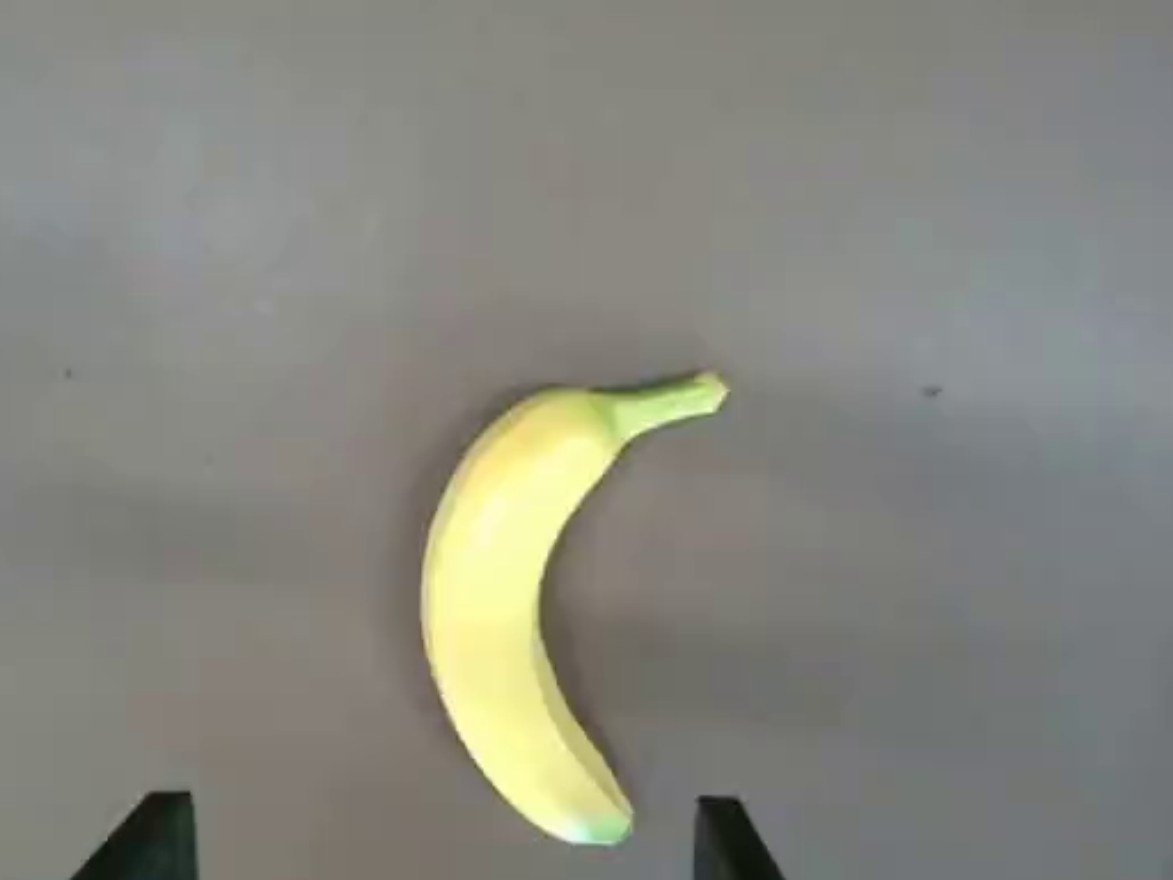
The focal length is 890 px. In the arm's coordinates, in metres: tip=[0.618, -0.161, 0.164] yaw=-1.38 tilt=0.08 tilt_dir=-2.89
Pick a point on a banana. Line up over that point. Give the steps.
Banana: at (530, 601)
Where the gripper would land: (476, 592)
Error right in the picture: about 0.017 m
Error up in the picture: about -0.004 m
Picture right, in the arm's axes = (cos(yaw), sin(yaw)) = (cos(-1.38), sin(-1.38)) = (0.190, -0.982)
Picture up, in the arm's axes = (-sin(yaw), cos(yaw)) = (0.982, 0.190)
Move = error right * picture right + error up * picture up = 0.017 * (0.190, -0.982) + (-0.004) * (0.982, 0.190) = (-0.001, -0.017) m
Target = tip + move = (0.618, -0.161) + (-0.001, -0.017) = (0.617, -0.178) m
Distance to move = sqrt((-0.001)^2 + (-0.017)^2) = 0.017 m
Already lined up (within 0.02 m)? 0.017 < 0.02, so yes
